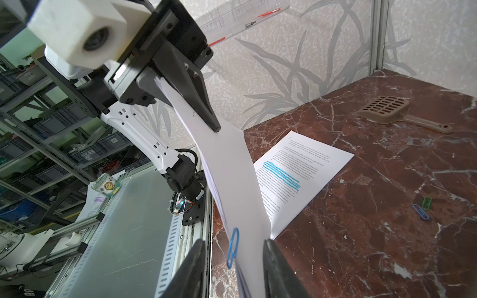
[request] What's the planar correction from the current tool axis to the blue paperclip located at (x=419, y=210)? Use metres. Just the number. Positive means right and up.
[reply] 0.332, -0.136
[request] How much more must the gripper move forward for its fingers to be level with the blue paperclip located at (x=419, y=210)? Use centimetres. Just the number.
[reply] 16.3
